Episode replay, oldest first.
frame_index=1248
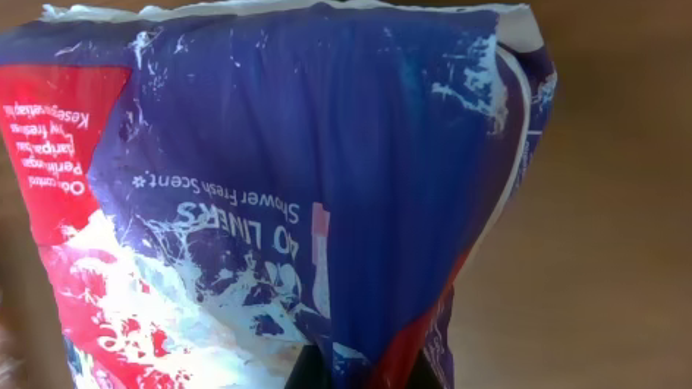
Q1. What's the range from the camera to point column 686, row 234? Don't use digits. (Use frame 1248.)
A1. twenty-five centimetres

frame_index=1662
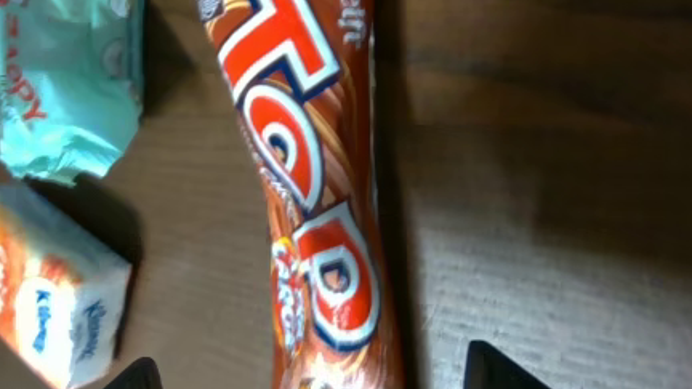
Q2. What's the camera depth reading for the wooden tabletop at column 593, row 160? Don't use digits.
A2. twelve centimetres

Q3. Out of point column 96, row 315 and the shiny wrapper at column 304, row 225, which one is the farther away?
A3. point column 96, row 315

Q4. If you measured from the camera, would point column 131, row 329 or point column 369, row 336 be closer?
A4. point column 369, row 336

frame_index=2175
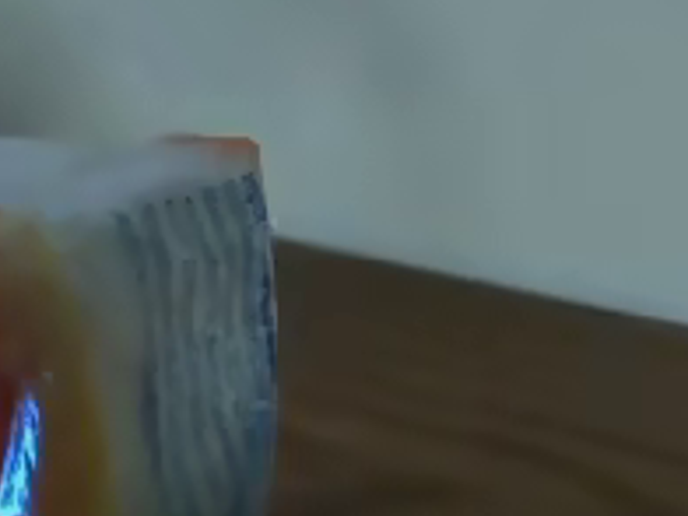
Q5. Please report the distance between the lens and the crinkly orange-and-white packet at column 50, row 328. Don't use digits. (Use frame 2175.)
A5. eight centimetres

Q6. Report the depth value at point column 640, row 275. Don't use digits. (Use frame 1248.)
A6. twenty-six centimetres

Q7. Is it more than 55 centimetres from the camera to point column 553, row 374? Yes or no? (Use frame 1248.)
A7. no

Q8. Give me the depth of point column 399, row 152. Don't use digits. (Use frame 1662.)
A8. fourteen centimetres

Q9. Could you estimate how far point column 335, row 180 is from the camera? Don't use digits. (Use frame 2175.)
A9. twenty-nine centimetres

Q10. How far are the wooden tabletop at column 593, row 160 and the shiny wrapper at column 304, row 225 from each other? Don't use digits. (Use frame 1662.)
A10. six centimetres

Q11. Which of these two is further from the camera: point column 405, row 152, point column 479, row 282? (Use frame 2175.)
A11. point column 479, row 282

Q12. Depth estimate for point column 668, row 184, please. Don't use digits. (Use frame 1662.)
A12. eleven centimetres

